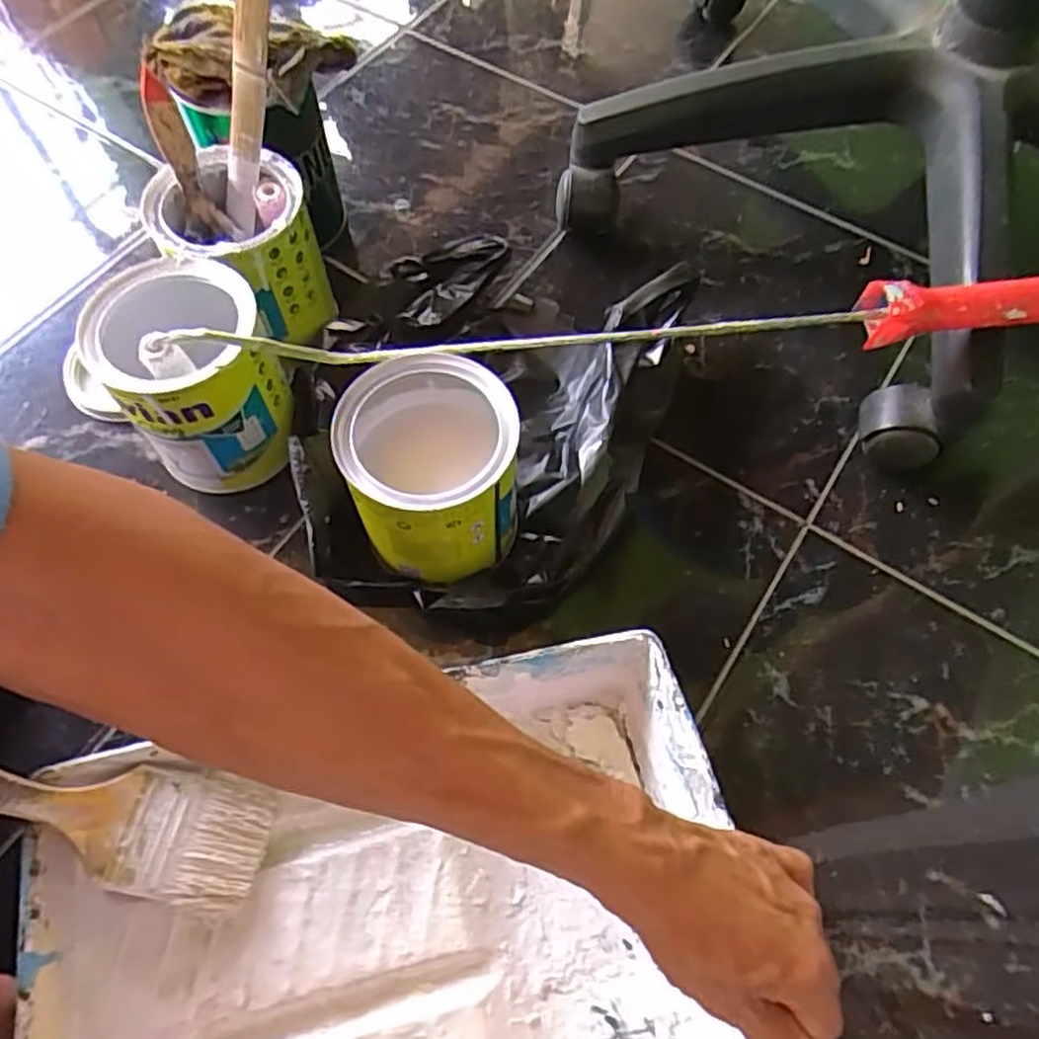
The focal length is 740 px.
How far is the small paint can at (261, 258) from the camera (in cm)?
54.2
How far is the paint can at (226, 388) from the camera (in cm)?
49.2
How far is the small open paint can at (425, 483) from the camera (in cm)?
45.8
